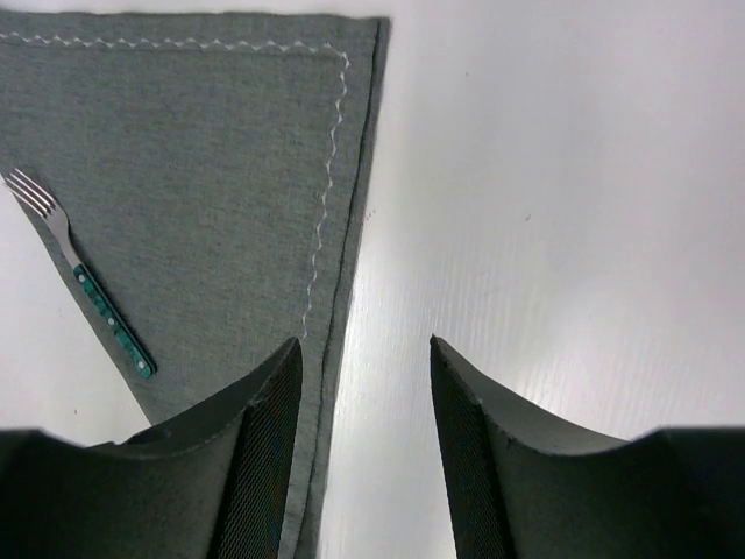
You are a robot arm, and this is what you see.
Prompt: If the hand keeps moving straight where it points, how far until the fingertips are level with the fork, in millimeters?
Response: Approximately 257mm

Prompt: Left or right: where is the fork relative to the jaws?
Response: Left

